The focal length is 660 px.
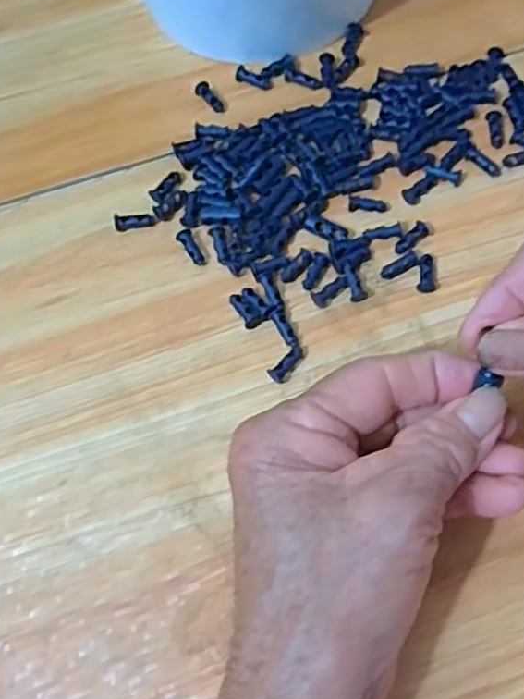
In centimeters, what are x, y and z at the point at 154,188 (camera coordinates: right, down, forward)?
(-4.6, -7.1, 30.2)

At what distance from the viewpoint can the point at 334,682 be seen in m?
0.162

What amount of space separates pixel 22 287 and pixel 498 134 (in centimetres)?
22.0

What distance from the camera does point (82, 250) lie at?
0.297 meters

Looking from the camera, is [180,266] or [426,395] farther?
[180,266]

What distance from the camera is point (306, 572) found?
17.1cm

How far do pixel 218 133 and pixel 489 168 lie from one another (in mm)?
123

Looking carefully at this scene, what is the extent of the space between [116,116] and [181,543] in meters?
0.196

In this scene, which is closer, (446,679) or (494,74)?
(446,679)

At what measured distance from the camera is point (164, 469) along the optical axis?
26.0cm

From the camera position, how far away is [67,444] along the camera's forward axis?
0.882 ft

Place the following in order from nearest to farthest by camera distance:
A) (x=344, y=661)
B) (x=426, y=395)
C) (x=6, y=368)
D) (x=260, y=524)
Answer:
(x=344, y=661) < (x=260, y=524) < (x=426, y=395) < (x=6, y=368)

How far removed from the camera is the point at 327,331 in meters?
0.270

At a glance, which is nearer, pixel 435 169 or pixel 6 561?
pixel 6 561

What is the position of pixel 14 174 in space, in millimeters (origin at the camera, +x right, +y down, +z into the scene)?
(-111, -79, 317)

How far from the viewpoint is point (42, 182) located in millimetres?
314

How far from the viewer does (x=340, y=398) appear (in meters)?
0.200

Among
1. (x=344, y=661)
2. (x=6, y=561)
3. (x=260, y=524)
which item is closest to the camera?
(x=344, y=661)

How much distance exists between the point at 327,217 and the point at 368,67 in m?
0.084

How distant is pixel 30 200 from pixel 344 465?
7.93 inches

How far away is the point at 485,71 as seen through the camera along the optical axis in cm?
30.1

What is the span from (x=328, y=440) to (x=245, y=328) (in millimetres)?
90

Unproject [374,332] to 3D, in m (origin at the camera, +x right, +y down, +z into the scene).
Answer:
(0.047, -0.007, 0.266)
